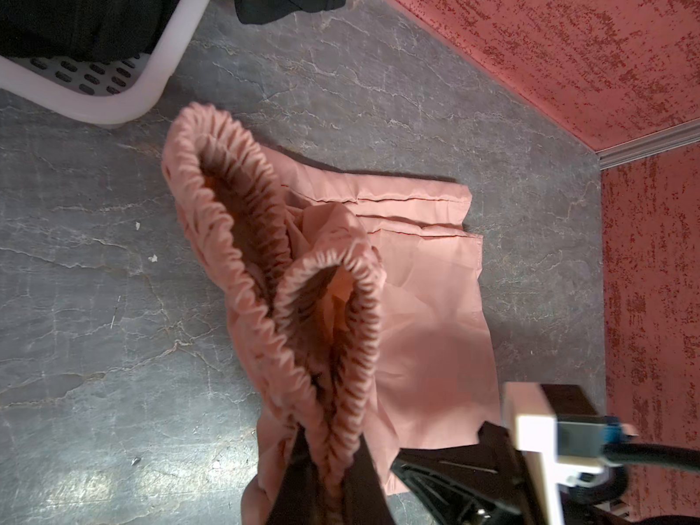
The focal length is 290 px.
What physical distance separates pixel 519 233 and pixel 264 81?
474 mm

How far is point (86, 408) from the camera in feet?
0.707

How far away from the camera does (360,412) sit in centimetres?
7.7

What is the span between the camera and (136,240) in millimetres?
242

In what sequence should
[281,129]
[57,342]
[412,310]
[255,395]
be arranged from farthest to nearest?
[412,310]
[281,129]
[255,395]
[57,342]

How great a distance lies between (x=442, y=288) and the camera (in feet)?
1.380

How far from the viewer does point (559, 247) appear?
616 millimetres

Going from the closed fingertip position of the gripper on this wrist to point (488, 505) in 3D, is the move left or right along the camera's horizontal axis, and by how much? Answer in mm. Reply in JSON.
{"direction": "right", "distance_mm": 106}

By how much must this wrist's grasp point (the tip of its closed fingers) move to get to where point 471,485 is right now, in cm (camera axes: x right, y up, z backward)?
(9.6, -10.2, -13.1)

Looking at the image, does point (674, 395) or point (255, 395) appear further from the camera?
point (674, 395)

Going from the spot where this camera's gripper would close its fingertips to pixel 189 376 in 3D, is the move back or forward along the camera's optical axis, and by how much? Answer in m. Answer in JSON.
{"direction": "forward", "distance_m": 0.161}

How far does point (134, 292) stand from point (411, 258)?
0.306 meters

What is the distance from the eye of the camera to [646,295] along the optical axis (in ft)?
2.286

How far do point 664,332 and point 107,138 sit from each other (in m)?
0.985

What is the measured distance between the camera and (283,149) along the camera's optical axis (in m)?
0.321

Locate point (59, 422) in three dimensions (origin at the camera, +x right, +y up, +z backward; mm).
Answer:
(-219, -113, -206)

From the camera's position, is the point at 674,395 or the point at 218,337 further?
the point at 674,395

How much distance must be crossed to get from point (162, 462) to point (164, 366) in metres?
0.075

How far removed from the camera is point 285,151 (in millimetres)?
323

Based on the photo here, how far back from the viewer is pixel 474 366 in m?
0.433

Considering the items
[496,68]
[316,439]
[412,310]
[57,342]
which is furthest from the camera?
[496,68]

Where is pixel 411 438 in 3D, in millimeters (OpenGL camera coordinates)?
(68, -187, -344)

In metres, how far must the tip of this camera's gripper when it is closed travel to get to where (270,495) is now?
0.027

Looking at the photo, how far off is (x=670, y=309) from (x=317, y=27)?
84.5 centimetres

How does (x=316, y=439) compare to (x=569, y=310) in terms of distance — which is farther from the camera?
(x=569, y=310)

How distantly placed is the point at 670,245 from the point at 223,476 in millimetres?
921

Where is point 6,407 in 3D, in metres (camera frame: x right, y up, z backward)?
(-0.245, -0.097, -0.192)
